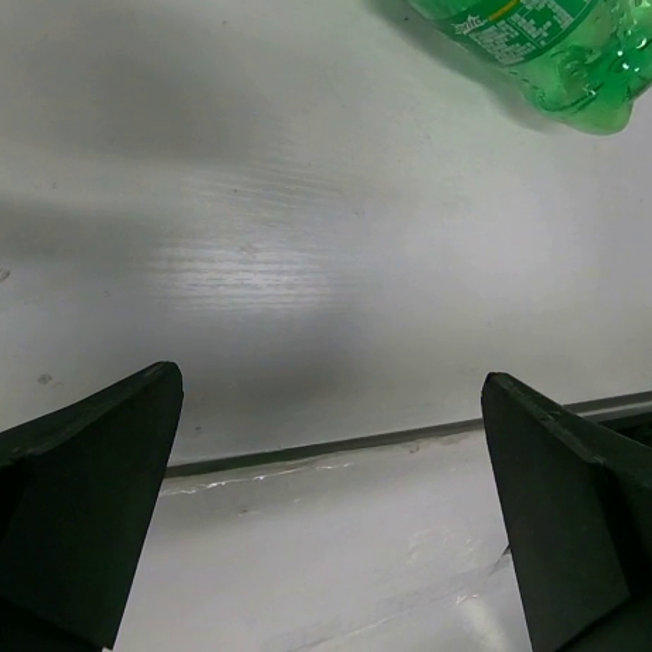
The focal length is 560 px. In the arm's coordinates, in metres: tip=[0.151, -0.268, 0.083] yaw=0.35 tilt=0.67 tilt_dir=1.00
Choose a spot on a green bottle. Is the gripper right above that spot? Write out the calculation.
Green bottle: at (584, 40)
Spot straight below the gripper: (230, 284)
Error right in the image ≈ 0.105 m
Error up in the image ≈ 0.081 m
Image right, in the arm's axes = (cos(yaw), sin(yaw)) = (cos(0.35), sin(0.35)) = (0.939, 0.343)
Image up, in the arm's axes = (-sin(yaw), cos(yaw)) = (-0.343, 0.939)
Move = error right × image right + error up × image up = 0.105 × (0.939, 0.343) + 0.081 × (-0.343, 0.939) = (0.071, 0.112) m
Target = tip + move = (0.151, -0.268) + (0.071, 0.112) = (0.222, -0.156) m
Length of the move = √(0.071² + 0.112²) = 0.133 m
Lined up (within 0.02 m)? 0.133 ≥ 0.02, so no
